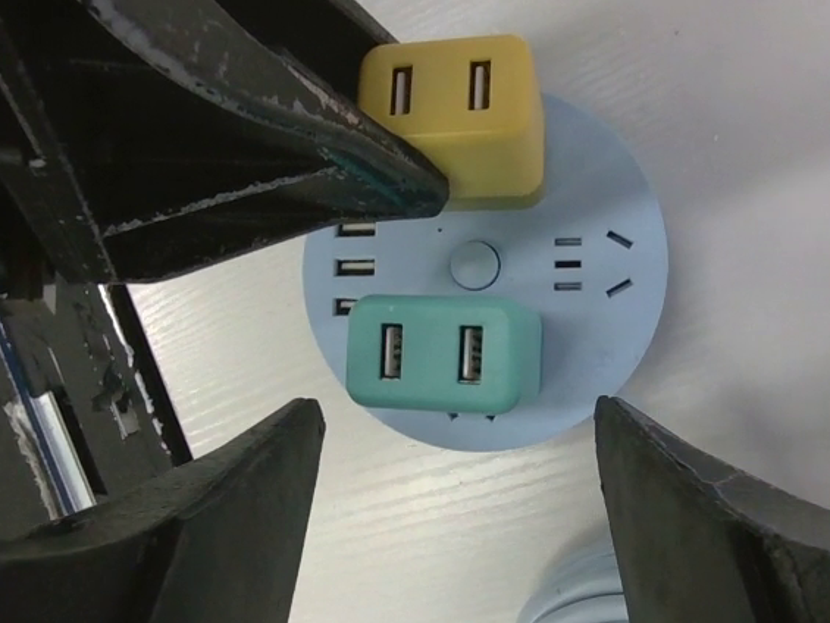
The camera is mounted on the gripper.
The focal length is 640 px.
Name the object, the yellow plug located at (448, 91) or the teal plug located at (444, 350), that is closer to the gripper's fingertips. the teal plug
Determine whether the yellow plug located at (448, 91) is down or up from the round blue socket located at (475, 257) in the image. up
